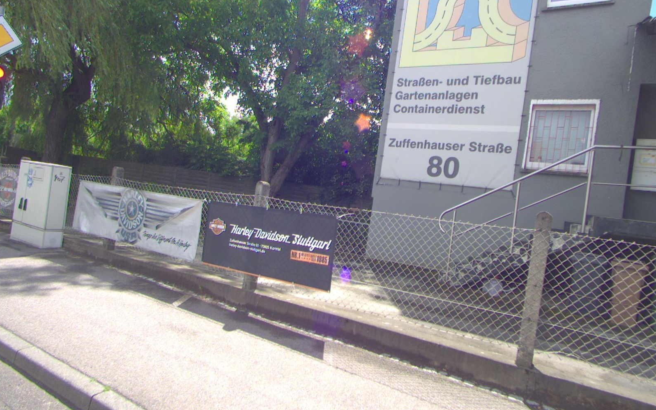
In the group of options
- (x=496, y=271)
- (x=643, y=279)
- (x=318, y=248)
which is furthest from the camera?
(x=496, y=271)

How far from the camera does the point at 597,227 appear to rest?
6.15m

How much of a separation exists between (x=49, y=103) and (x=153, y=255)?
1388 cm

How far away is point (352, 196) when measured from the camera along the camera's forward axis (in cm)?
1684

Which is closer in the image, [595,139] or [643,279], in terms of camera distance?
[643,279]

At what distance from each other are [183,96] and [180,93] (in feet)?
3.47

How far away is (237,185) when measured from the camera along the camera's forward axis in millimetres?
18305

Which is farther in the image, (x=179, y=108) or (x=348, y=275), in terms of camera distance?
(x=179, y=108)

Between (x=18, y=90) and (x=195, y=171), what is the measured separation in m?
7.41

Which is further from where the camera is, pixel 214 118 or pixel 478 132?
pixel 214 118

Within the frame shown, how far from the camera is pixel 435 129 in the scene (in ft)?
30.2

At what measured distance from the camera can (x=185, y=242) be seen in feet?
18.2

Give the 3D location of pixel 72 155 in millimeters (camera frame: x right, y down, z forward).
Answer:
(-12336, -2301, 19954)

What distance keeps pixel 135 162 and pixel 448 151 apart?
17526 mm

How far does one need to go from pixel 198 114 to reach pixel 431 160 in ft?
55.3

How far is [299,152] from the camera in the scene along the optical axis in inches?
636

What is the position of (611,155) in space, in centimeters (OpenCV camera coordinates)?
(530, -90, 747)

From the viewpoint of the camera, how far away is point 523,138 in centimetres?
825

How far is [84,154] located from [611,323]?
74.6ft

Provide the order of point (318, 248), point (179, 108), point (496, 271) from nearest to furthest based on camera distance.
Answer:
point (318, 248)
point (496, 271)
point (179, 108)

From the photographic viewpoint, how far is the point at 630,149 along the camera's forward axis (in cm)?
730

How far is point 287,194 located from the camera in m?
17.7

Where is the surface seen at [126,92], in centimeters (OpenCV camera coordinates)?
(-840, -453, 1717)
